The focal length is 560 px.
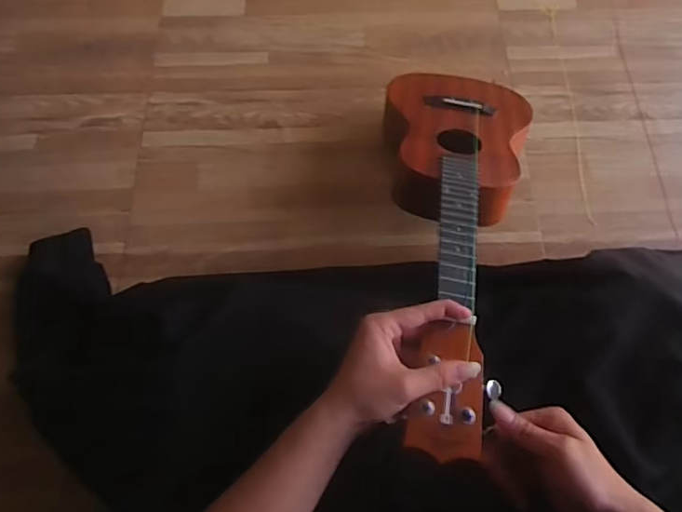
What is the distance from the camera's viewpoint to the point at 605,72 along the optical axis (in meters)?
0.920

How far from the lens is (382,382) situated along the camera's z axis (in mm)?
455

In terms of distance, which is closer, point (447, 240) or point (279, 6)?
point (447, 240)

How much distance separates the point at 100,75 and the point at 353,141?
42.1cm

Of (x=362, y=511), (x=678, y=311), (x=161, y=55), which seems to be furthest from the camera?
(x=161, y=55)

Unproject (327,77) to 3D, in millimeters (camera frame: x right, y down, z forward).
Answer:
(-21, -294, 930)

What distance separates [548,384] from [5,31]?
3.187 ft

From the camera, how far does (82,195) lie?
83.7 cm

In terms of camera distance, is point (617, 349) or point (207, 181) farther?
point (207, 181)

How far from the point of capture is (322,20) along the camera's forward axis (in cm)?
99.4

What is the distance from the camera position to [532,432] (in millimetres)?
444

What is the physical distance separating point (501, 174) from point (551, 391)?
267 millimetres

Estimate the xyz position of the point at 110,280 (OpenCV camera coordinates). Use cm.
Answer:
(-30.7, 3.3, 76.1)

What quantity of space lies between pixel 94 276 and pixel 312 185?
1.063 ft

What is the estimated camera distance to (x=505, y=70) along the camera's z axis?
3.040ft

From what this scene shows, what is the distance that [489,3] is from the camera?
0.995 metres

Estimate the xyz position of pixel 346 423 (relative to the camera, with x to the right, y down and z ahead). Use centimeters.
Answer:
(0.5, 13.4, 45.2)

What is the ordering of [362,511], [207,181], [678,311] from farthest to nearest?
[207,181] → [678,311] → [362,511]

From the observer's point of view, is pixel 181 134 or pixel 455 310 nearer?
pixel 455 310

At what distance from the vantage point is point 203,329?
535 millimetres

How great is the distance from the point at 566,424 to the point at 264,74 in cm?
71.2

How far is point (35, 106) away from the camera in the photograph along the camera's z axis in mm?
887

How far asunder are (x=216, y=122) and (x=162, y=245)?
0.222 metres
